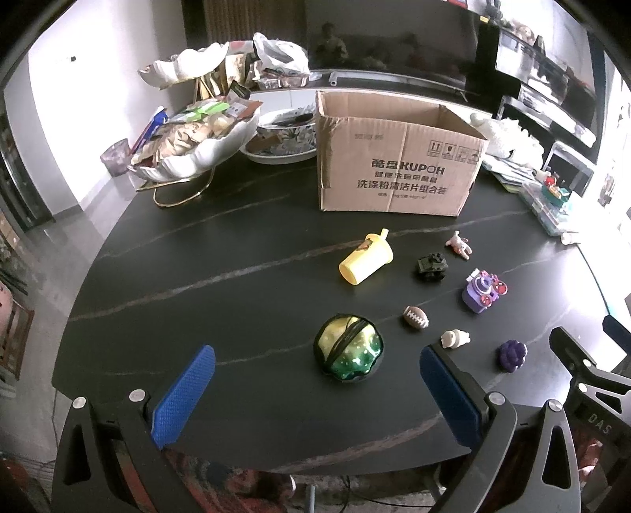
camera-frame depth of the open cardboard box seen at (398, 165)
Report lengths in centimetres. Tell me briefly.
28.0 cm or so.

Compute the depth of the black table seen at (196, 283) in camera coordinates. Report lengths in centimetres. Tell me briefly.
29.1 cm.

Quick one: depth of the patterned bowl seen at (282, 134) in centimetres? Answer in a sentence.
It's about 41.5 cm away.

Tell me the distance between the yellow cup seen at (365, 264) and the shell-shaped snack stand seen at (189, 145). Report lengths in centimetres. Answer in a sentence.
It comes to 32.0 cm.

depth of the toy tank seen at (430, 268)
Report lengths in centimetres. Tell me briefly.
About 27.2 cm from the camera.

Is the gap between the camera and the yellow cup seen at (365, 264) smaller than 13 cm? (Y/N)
N.

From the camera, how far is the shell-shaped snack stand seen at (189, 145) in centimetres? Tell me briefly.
Somewhere near 30.6 cm.

